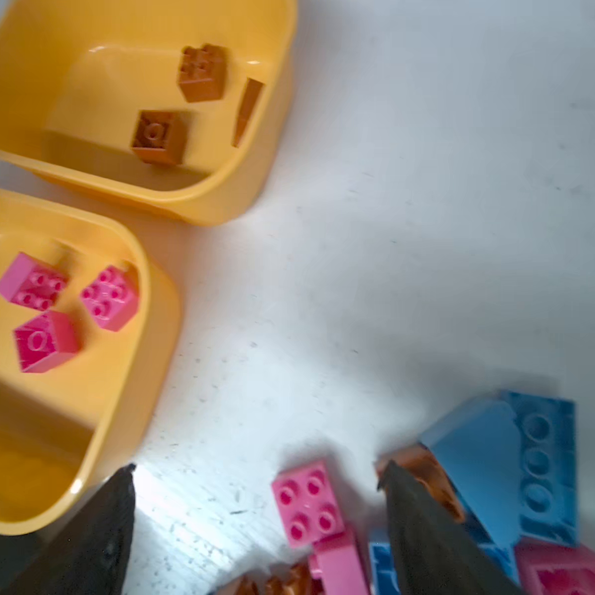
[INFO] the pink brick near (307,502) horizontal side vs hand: right
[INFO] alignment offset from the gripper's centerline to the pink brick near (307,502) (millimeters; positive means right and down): (25, 87)
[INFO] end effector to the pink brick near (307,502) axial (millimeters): 53
